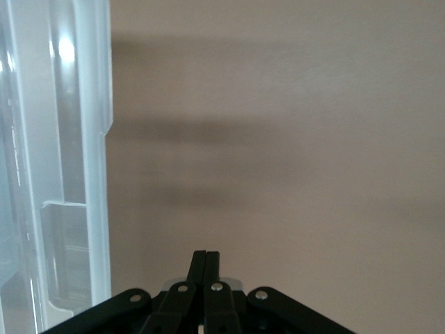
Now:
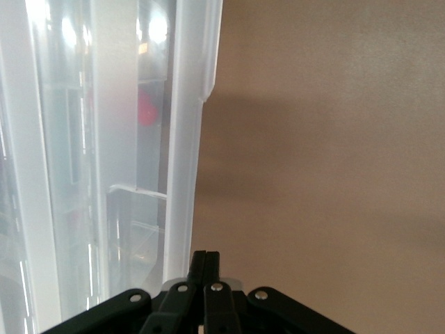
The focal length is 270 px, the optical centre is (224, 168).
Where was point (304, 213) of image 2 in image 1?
[133, 200]
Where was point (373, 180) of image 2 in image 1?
[173, 167]
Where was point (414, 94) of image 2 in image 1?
[183, 100]
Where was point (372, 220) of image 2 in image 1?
[181, 199]
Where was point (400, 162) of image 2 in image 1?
[188, 151]
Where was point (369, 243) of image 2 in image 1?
[183, 217]
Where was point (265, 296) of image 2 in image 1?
on the gripper
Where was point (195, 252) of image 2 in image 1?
on the gripper
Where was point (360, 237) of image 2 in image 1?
[176, 213]
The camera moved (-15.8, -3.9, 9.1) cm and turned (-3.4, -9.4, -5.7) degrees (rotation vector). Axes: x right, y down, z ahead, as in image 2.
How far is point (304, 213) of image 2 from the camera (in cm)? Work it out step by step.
Match in image 1: (133, 200)
Lens distortion: small
With the camera's turn undone = (133, 200) rotated by (3.4, 9.4, 5.7) degrees = (179, 176)
Disparity in x = 179 - 304 = -125 px
Pixels from centre = 179 - 224 = -45 px
Depth = (focal length × move right - pixels from centre × move ahead) / disparity = (270 × (-15.8) - (-45) × 9.1) / (-125) = (-4266 - (-409.5)) / (-125) = -3856.5 / (-125) = 30.9 cm
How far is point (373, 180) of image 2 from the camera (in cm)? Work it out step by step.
Match in image 1: (173, 167)
Lens distortion: small
With the camera's turn undone = (173, 167) rotated by (3.4, 9.4, 5.7) degrees = (219, 148)
Disparity in x = 219 - 373 = -154 px
Pixels from centre = 219 - 224 = -5 px
Depth = (focal length × move right - pixels from centre × move ahead) / disparity = (270 × (-15.8) - (-5) × 9.1) / (-154) = (-4266 - (-45.5)) / (-154) = -4220.5 / (-154) = 27.4 cm
